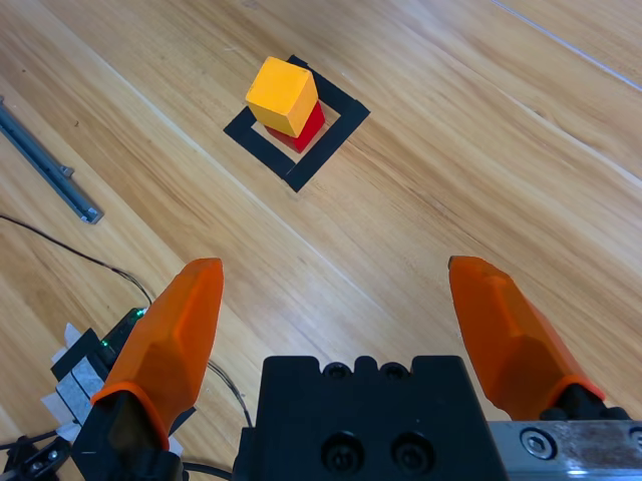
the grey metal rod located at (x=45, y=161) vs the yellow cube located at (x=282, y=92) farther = The grey metal rod
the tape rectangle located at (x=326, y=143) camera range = 367 mm
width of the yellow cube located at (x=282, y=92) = 52 mm
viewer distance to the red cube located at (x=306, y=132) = 349 mm
